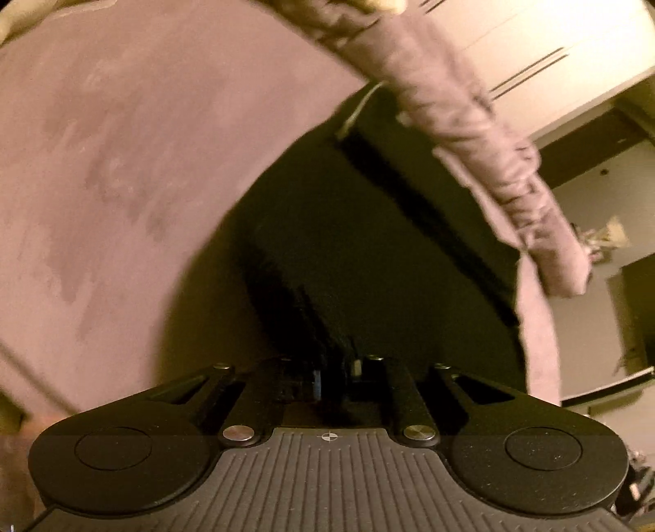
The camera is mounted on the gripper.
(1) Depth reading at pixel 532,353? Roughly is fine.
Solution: 573mm
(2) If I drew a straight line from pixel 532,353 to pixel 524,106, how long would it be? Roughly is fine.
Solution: 2055mm
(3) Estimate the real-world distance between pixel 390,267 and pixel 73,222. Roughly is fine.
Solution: 283mm
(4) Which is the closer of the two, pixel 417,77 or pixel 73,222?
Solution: pixel 73,222
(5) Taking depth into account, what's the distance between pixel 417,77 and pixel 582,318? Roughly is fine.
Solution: 2265mm
